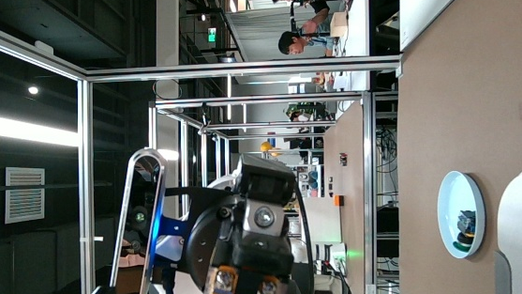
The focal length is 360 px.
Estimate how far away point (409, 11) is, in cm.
112.0
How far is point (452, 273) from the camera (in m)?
0.836
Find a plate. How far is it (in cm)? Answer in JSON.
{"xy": [460, 194], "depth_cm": 75.5}
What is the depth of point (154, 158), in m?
0.287
